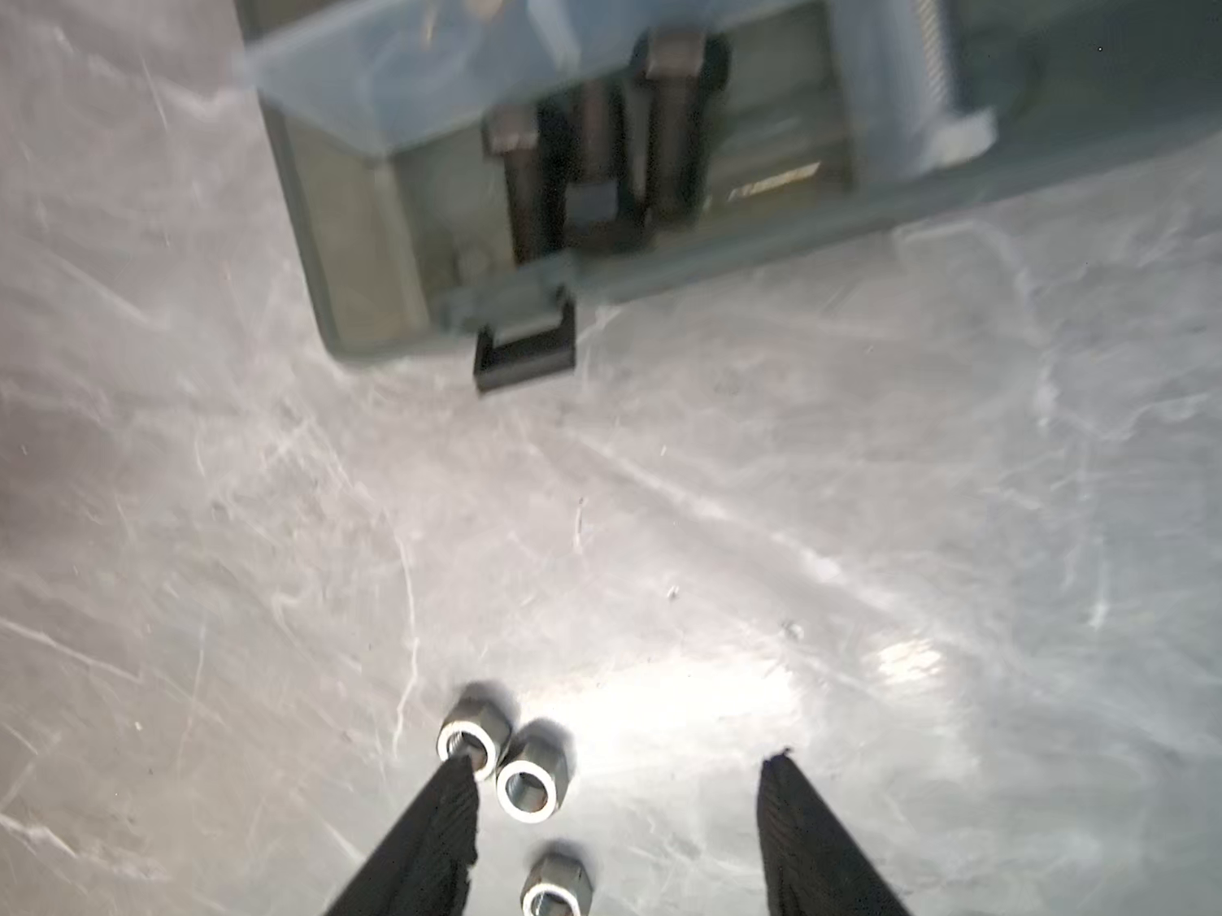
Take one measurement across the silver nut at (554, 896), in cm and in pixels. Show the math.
True size: about 2.6 cm
Edges: (523, 886), (590, 908)
Apparent size = sqrt((590 - 523)^2 + (908 - 886)^2) = 71 px
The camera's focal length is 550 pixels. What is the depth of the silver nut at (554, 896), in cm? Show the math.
Distance from the camera = focal length * true size / apparent size = 550 * 2.6 / 71 = 20.1 cm
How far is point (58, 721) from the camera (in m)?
0.256
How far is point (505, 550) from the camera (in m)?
0.200
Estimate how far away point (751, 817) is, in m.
0.198
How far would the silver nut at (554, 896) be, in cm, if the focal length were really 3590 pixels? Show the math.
Distance from the camera = focal length * true size / apparent size = 3590 * 2.6 / 71 = 131.5 cm
